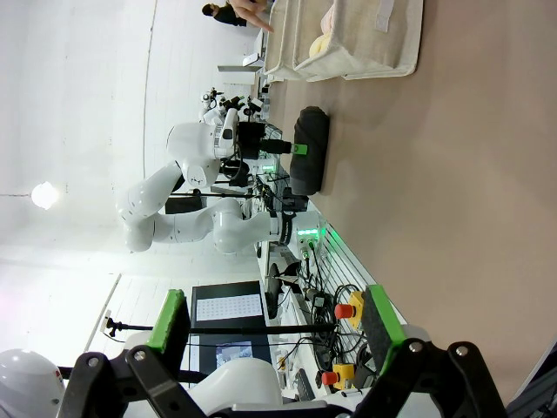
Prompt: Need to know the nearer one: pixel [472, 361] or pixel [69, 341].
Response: Pixel [472, 361].

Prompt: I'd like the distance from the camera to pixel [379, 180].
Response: About 0.487 m.

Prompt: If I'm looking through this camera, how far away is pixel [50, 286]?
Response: About 3.285 m.

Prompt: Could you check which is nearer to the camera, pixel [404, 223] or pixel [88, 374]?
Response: Pixel [88, 374].

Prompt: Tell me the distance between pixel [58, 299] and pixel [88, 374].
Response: About 4.180 m.

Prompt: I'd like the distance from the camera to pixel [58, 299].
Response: About 3.148 m.

